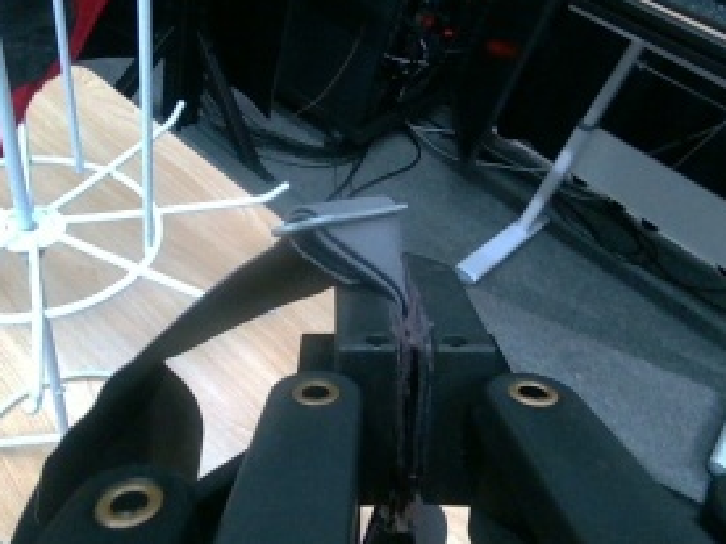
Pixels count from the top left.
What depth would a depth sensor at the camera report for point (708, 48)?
84.6 cm
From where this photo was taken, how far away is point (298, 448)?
6.2 cm
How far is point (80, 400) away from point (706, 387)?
159.5 cm
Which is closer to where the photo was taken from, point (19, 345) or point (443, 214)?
point (19, 345)
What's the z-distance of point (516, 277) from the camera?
164.3 cm
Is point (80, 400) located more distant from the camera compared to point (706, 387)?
no
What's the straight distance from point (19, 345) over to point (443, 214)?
146.5 cm
